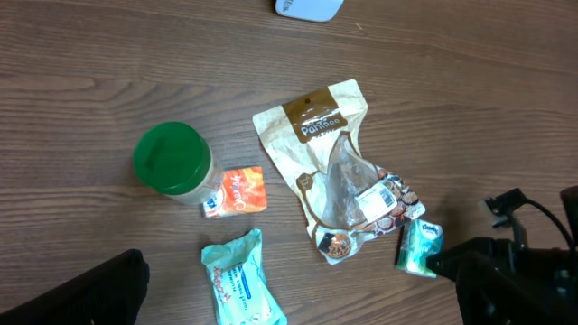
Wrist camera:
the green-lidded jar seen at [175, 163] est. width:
2.4 inches.
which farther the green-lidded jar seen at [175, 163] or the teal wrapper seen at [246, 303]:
The teal wrapper.
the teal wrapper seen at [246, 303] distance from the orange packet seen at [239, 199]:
4.7 inches.
